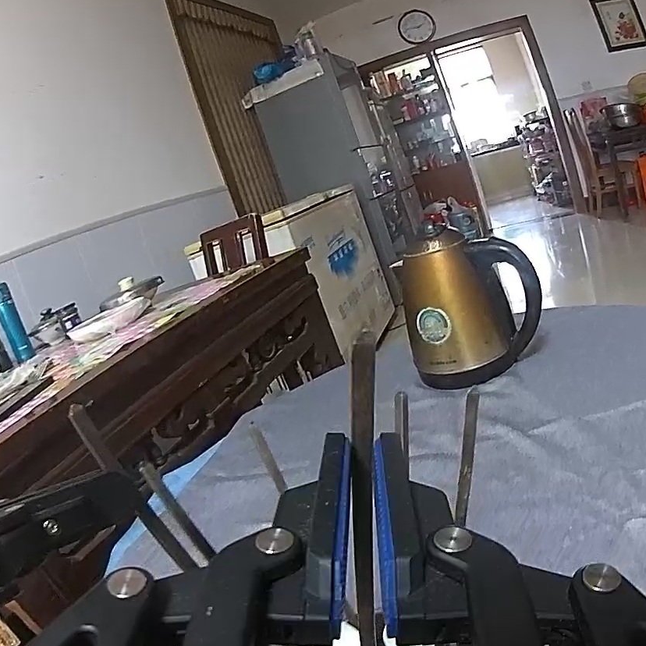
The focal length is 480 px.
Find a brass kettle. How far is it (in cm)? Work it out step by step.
Pixel: (462, 328)
Endpoints: (456, 231), (489, 379)
Apparent span = √((489 − 456)² + (379 − 231)²) = 152 px
Actual span ≈ 21.0 cm
Depth = focal length × actual span ÷ apparent span = 480 × 21.0 ÷ 152 = 66.3 cm
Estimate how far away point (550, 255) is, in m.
3.222
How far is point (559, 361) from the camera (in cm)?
62.7
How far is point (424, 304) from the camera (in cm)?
65.7
